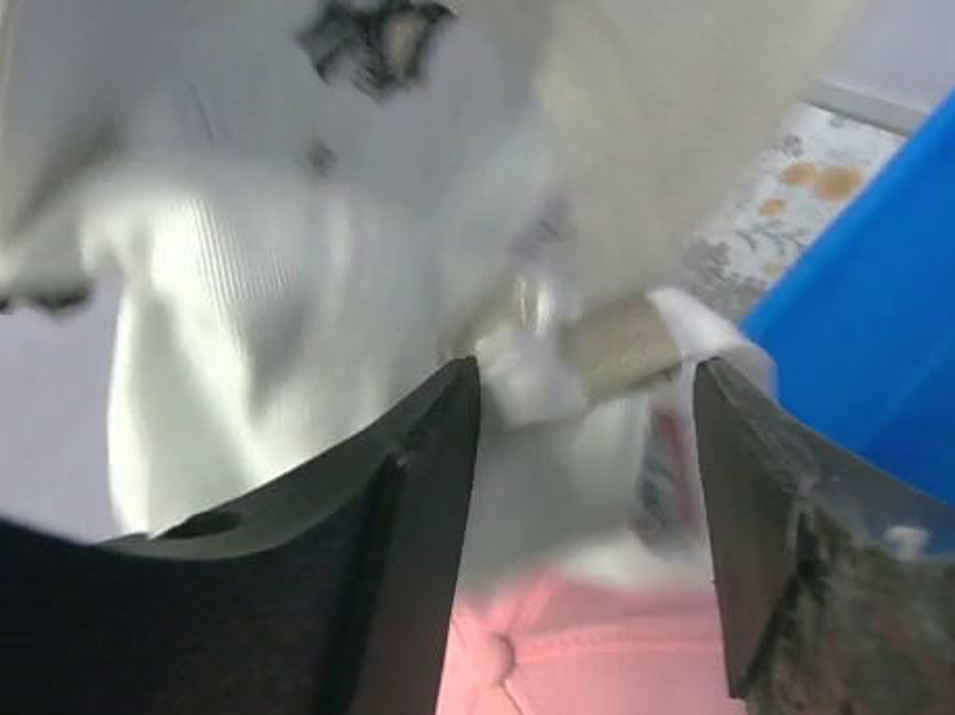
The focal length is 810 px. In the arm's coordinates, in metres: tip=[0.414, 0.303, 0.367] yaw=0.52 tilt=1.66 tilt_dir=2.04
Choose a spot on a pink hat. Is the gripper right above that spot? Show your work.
Pink hat: at (566, 670)
Going straight down, the gripper lands at: (621, 418)
Gap right in the picture ≈ -0.070 m
Gap up in the picture ≈ -0.004 m
Picture right, in the arm's axes = (cos(yaw), sin(yaw)) = (cos(0.52), sin(0.52)) = (0.868, 0.497)
Picture up, in the arm's axes = (-sin(yaw), cos(yaw)) = (-0.497, 0.868)
Move = gap right × picture right + gap up × picture up = -0.070 × (0.868, 0.497) + (-0.004) × (-0.497, 0.868) = (-0.059, -0.038) m
Target = tip + move = (0.414, 0.303) + (-0.059, -0.038) = (0.355, 0.265) m
Length of the move = √((-0.059)² + (-0.038)²) = 0.070 m
Lined up (within 0.02 m)? 0.070 ≥ 0.02, so no
